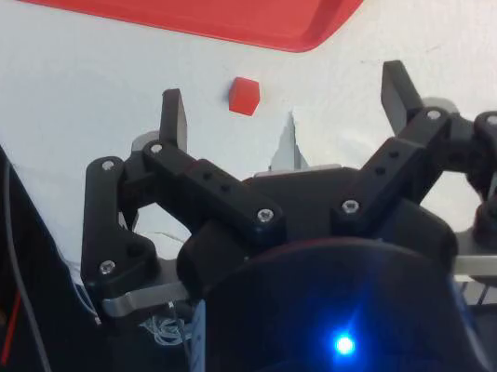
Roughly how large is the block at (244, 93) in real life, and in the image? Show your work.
Actual span ≈ 4.1 cm
Edge pixels: (239, 113), (249, 79)
Span in the image = √((249 − 239)² + (113 − 79)²) = 35 px
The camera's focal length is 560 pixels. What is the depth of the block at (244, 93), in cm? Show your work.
Depth = focal length × actual span ÷ span in the image = 560 × 4.1 ÷ 35 = 65.6 cm
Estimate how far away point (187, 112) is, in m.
0.692
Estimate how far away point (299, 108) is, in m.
0.684
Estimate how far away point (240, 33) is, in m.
0.598
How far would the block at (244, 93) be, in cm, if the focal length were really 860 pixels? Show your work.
Depth = focal length × actual span ÷ span in the image = 860 × 4.1 ÷ 35 = 100.7 cm
